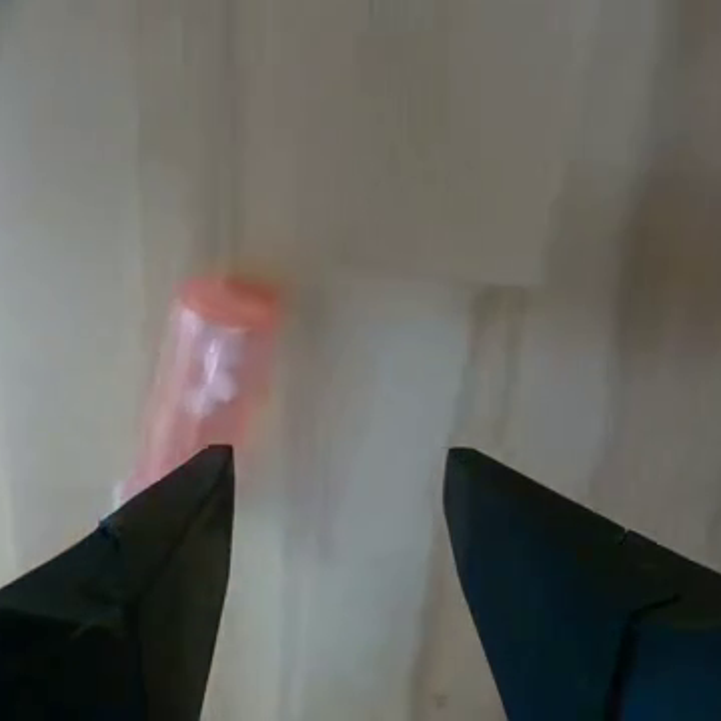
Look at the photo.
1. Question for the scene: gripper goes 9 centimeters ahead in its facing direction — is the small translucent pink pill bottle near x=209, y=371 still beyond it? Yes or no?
No.
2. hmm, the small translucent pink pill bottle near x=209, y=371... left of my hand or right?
left
